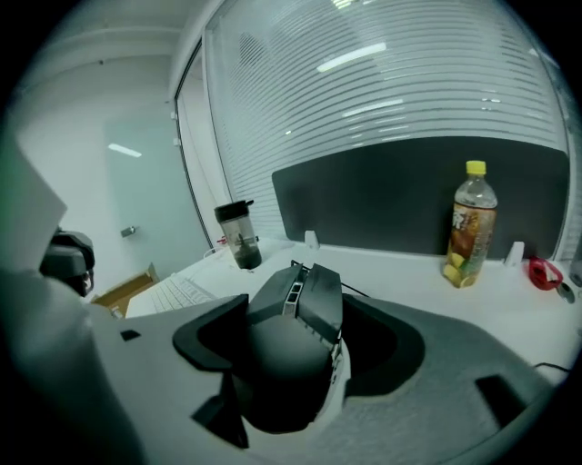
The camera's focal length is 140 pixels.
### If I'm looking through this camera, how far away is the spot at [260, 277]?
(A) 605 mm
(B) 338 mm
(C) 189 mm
(B)

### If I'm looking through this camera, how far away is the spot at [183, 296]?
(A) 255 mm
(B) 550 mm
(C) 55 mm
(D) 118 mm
(A)

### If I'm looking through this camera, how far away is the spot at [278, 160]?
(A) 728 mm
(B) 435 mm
(B)

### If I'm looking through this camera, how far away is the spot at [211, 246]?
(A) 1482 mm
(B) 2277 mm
(A)

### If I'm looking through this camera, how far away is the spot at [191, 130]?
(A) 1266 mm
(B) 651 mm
(A)

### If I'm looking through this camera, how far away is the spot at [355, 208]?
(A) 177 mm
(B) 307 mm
(B)

